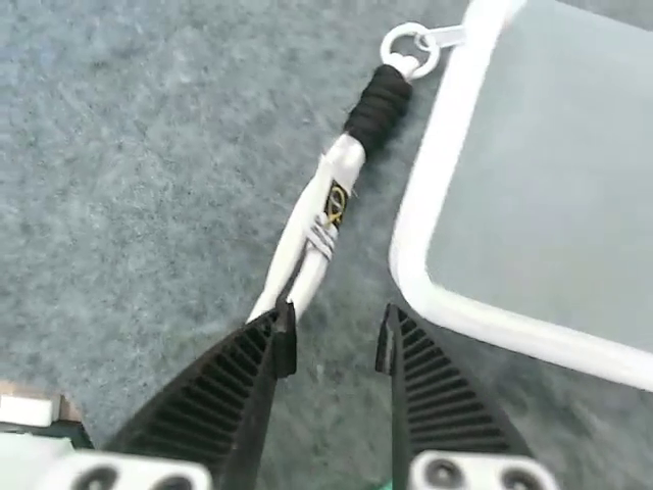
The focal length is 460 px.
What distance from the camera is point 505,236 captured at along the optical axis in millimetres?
185

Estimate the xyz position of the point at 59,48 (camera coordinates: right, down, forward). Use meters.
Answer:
(-0.109, -0.078, 0.181)

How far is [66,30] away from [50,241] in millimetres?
84

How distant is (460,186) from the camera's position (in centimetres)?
18.5

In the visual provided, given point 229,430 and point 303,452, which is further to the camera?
point 303,452

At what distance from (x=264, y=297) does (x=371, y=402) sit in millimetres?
65

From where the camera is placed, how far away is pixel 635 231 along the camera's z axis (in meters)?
0.186

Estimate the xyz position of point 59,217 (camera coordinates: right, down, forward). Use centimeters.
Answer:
(-10.9, -1.1, 18.1)

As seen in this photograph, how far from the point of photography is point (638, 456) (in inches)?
7.29

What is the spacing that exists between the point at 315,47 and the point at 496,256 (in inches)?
4.34

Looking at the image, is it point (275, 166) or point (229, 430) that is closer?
point (229, 430)

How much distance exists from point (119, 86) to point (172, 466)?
15.7cm

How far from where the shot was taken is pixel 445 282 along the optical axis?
185mm

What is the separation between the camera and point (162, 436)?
83 millimetres

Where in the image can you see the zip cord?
(347, 174)

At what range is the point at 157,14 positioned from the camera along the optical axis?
18.2cm

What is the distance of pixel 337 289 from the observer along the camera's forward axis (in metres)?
0.184

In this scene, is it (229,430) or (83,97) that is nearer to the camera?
(229,430)
